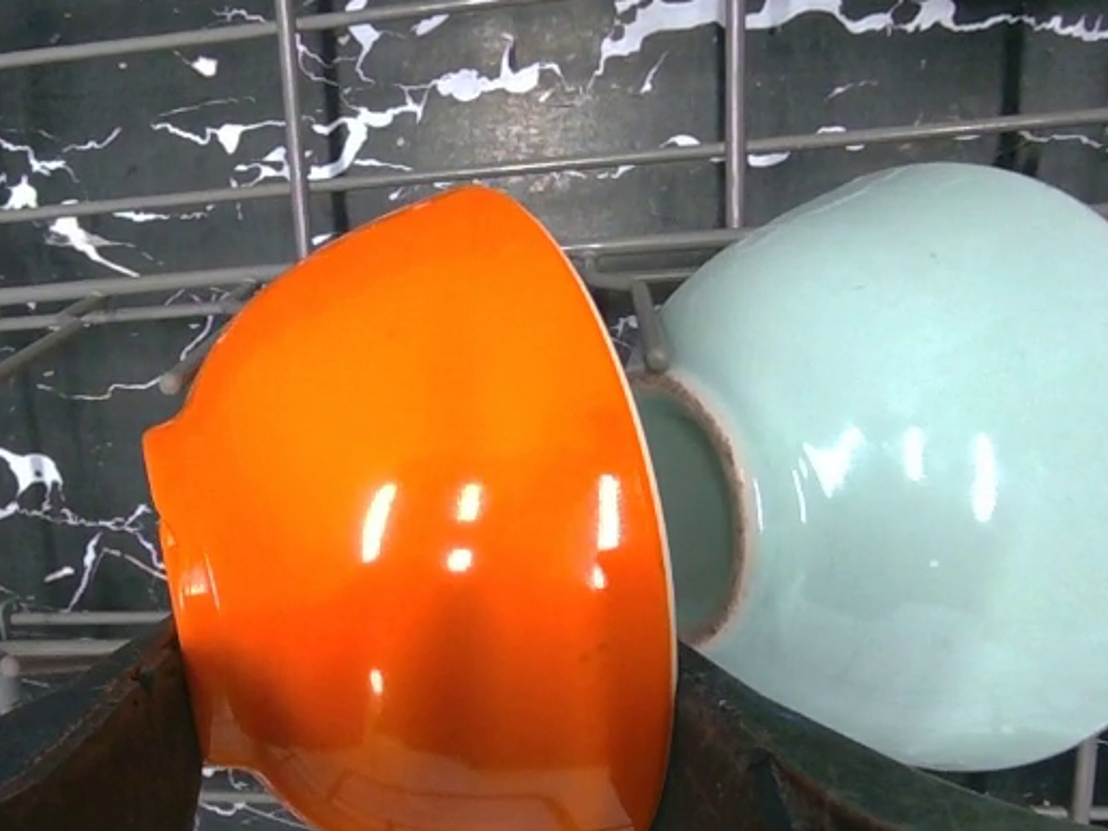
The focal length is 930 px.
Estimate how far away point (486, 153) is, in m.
0.264
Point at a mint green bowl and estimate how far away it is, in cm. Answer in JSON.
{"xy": [932, 406], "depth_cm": 14.2}
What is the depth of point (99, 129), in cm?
28.0
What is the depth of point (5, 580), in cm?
31.6
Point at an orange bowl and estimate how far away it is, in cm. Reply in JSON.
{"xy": [400, 467], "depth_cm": 10.6}
